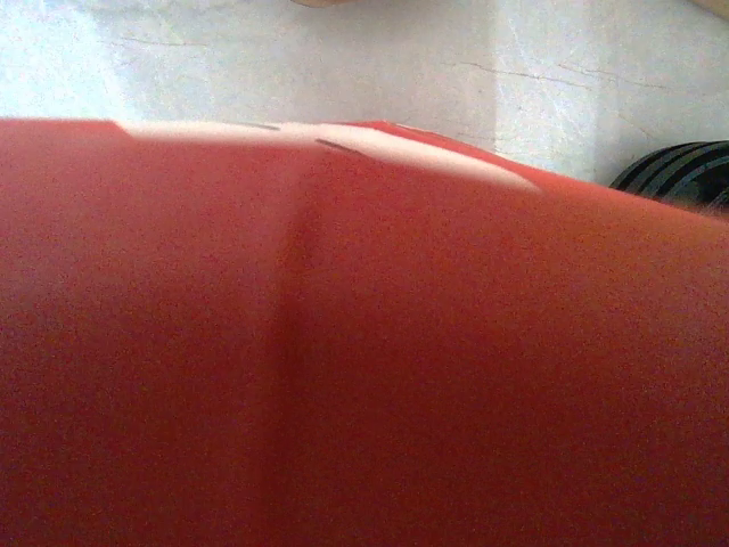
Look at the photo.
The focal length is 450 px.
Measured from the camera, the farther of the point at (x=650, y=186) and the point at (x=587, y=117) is the point at (x=587, y=117).
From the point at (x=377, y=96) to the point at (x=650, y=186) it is 13 centimetres.
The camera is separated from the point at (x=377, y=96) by 22 centimetres.
